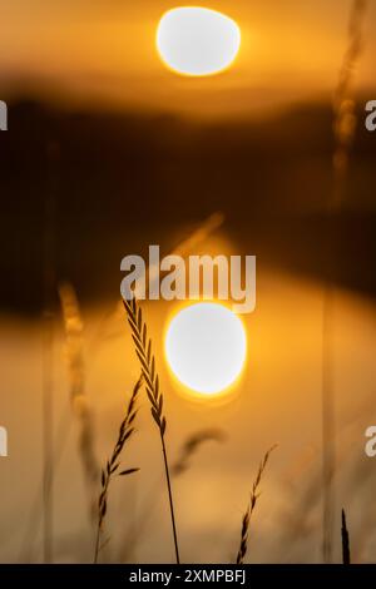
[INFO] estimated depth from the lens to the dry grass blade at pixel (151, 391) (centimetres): 103.0
